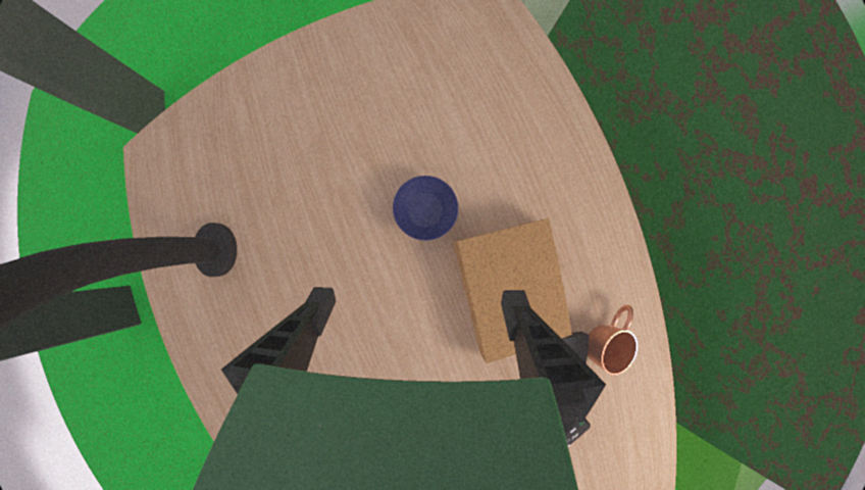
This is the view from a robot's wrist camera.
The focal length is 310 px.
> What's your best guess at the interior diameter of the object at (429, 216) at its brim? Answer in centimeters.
9
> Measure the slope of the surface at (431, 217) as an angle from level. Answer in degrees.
1
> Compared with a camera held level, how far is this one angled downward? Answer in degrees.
87
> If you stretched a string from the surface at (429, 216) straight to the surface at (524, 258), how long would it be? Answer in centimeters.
15
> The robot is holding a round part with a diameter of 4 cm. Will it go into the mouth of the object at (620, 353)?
Yes.
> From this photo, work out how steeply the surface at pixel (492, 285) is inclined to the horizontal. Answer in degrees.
0
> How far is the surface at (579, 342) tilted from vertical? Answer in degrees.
90
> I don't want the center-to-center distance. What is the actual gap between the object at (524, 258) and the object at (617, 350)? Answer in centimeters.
6
